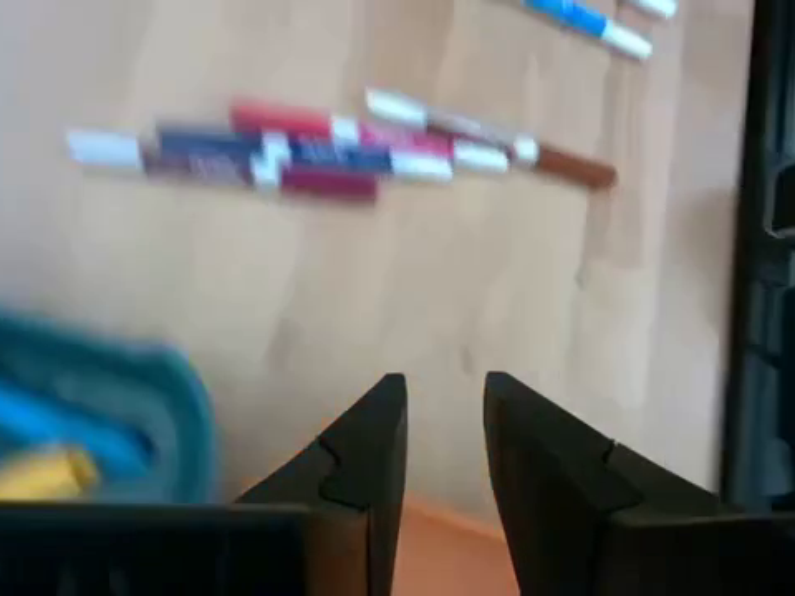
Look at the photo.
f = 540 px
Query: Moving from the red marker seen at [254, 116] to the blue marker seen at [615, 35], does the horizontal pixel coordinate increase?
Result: yes
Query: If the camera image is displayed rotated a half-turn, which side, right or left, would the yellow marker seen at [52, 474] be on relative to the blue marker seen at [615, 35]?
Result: right
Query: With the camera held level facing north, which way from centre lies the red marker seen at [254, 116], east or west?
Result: west
